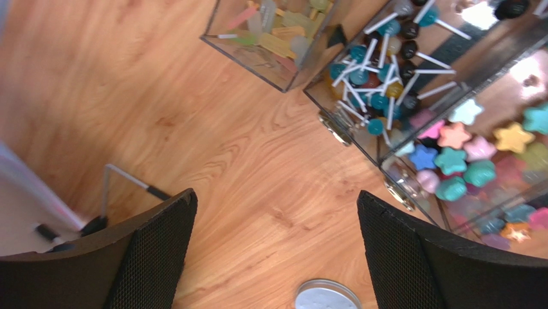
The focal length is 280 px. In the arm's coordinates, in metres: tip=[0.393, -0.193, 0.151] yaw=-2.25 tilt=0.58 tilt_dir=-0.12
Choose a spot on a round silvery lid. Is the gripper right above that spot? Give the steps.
Round silvery lid: pixel (322, 294)
Spot straight below the gripper: (325, 123)
Gap right in the picture: about 0.015 m
Gap up in the picture: about -0.216 m
Picture right, in the arm's axes = (cos(yaw), sin(yaw)) = (cos(-2.25), sin(-2.25)) = (-0.628, -0.778)
Picture up, in the arm's axes = (-sin(yaw), cos(yaw)) = (0.778, -0.628)
Move = gap right * picture right + gap up * picture up = 0.015 * (-0.628, -0.778) + (-0.216) * (0.778, -0.628) = (-0.177, 0.124) m
Goal = tip + move = (0.393, -0.193) + (-0.177, 0.124) = (0.216, -0.069) m
Length of the move = sqrt((-0.177)^2 + 0.124^2) = 0.216 m
Lined up (within 0.02 m)? 0.216 >= 0.02, so no
